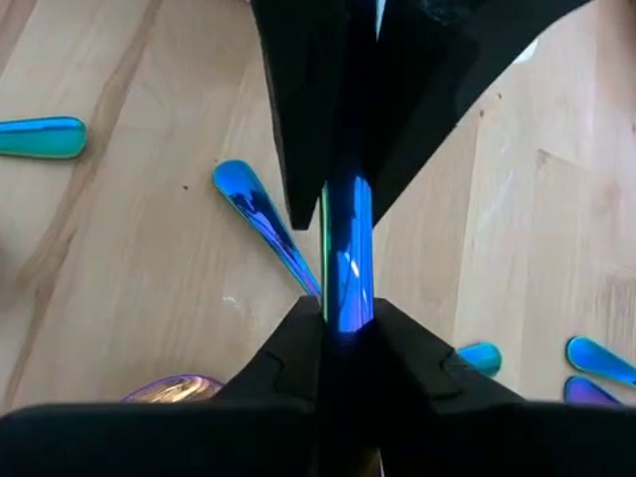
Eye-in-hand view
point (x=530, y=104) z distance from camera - 27.9 centimeters
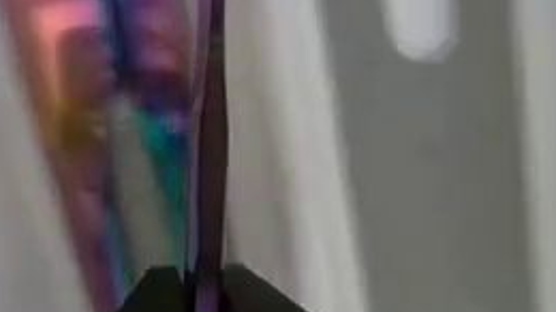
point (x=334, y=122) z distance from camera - 14.0 centimeters
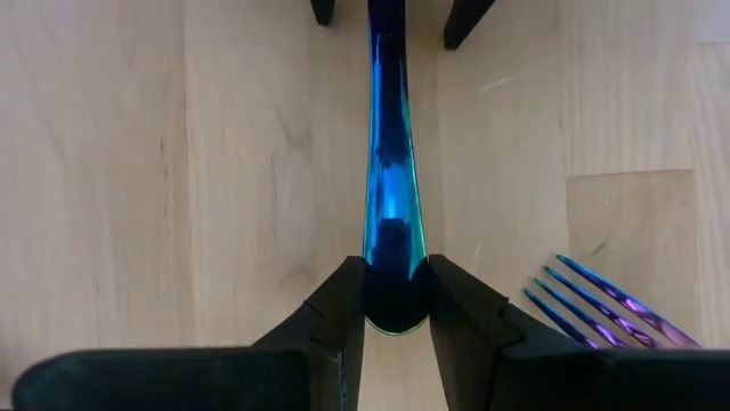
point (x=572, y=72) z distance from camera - 13.8 centimeters
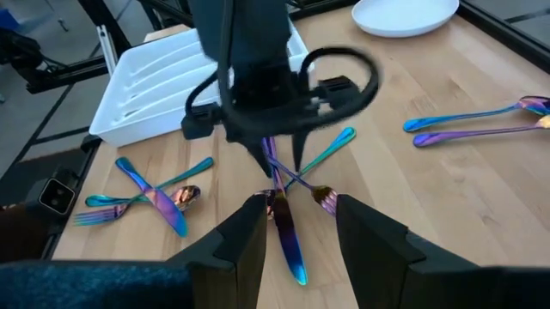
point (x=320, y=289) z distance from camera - 26.7 centimeters
